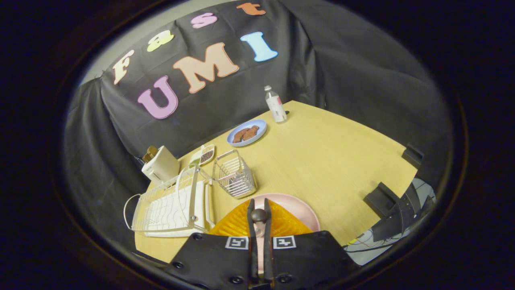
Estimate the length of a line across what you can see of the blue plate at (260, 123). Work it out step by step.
Real size ≈ 21.7 cm
Edges: (228, 142), (266, 124)
Apparent size = √((266 - 228)² + (142 - 124)²) = 42 px
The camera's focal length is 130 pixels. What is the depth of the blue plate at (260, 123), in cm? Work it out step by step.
Distance = focal length · real size / apparent size = 130 · 21.7 / 42 = 67.2 cm
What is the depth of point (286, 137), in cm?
50.1
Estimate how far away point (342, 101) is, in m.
0.74
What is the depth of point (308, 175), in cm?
32.3
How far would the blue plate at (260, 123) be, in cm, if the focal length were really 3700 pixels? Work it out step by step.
Distance = focal length · real size / apparent size = 3700 · 21.7 / 42 = 1911.7 cm
